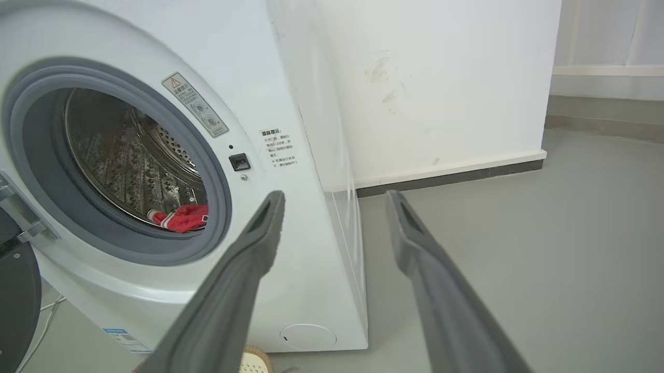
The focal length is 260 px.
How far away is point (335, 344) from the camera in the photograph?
526mm

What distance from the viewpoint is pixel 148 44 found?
0.259 meters

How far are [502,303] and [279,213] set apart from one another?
668 millimetres

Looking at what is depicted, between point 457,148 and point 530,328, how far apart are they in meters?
0.587

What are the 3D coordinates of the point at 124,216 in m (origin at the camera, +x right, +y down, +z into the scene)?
(-0.423, 0.069, 0.507)

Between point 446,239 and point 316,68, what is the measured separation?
613 mm

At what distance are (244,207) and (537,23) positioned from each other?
3.025 ft

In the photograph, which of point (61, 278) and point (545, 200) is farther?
point (545, 200)

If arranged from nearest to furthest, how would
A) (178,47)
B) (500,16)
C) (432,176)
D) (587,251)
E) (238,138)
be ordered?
(178,47), (238,138), (587,251), (500,16), (432,176)

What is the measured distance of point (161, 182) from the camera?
712 millimetres

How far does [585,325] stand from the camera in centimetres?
47.7

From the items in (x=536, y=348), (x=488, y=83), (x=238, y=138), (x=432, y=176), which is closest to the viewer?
(x=238, y=138)

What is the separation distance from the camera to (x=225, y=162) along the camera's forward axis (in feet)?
1.099

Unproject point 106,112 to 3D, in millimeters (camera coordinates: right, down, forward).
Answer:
(-524, -166, 574)

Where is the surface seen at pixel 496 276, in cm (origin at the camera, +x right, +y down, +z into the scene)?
(41.2, 23.1, 61.7)

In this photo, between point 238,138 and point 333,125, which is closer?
point 238,138

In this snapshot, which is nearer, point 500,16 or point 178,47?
point 178,47

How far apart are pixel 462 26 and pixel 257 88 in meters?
0.729

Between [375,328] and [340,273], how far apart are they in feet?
0.919

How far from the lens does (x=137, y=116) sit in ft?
2.278

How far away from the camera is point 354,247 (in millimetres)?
571

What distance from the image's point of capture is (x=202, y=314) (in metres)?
0.060

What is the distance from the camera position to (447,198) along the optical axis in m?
0.910
